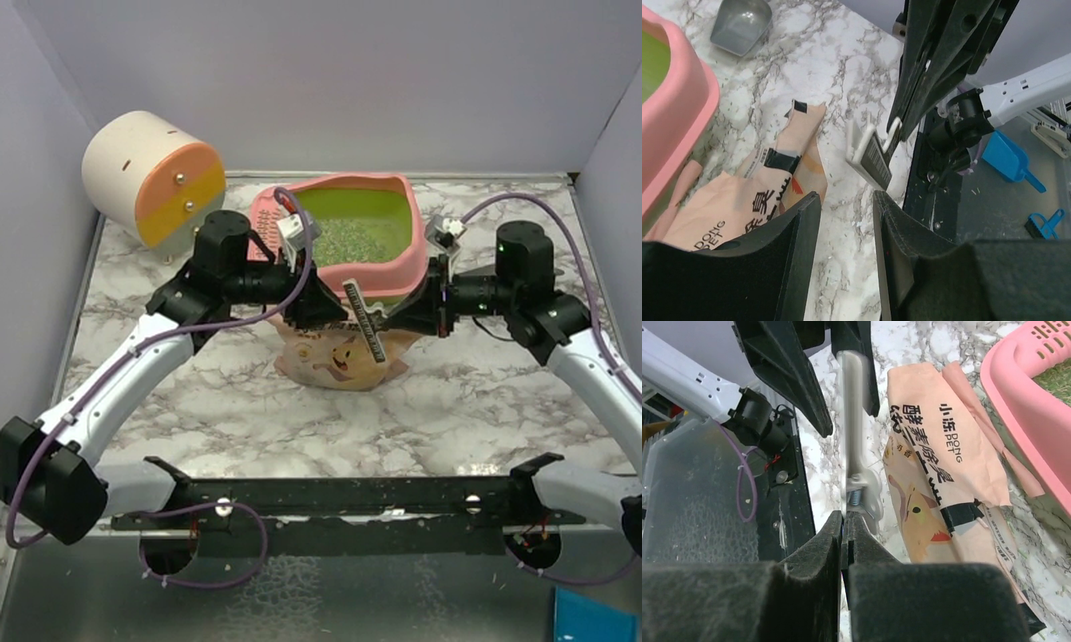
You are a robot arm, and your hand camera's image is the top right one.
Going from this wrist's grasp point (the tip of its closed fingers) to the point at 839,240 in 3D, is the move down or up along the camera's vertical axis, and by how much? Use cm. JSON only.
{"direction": "down", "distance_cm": 10.1}

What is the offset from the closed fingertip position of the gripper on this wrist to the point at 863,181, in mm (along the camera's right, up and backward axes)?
(17, -12, -321)

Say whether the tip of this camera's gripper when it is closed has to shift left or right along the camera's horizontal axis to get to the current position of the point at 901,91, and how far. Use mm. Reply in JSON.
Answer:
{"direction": "right", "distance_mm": 35}

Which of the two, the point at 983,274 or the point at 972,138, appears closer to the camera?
the point at 983,274

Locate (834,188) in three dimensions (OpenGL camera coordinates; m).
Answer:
(-0.042, -0.041, -0.440)

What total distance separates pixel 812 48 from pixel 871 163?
1.492ft

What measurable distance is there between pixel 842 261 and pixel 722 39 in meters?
0.41

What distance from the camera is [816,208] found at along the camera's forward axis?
131mm

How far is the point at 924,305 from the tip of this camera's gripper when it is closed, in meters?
0.10

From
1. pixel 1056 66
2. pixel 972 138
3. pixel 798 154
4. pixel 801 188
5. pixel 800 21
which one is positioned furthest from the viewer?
pixel 800 21

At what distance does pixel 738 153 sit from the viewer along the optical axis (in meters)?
0.39

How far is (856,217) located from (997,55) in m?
0.57

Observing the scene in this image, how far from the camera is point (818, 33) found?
0.56m

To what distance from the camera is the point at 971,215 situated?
0.55 meters

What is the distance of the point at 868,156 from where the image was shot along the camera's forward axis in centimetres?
15.2

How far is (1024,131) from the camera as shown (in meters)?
0.76

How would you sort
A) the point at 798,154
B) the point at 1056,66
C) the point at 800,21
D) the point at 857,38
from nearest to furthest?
the point at 798,154 → the point at 1056,66 → the point at 800,21 → the point at 857,38

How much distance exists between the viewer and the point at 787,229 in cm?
8.9

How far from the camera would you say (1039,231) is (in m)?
0.61

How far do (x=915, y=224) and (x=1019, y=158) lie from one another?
2.326 feet

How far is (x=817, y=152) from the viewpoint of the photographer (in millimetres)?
329

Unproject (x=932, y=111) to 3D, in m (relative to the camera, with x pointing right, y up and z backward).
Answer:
(0.170, 0.123, -0.613)

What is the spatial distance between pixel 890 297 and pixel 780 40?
0.54 m

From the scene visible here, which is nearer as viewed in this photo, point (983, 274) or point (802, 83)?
point (983, 274)

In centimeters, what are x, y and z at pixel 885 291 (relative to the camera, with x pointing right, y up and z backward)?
(0.9, -4.5, -9.2)

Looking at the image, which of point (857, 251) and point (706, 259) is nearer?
point (706, 259)

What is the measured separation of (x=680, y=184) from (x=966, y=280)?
30.2cm
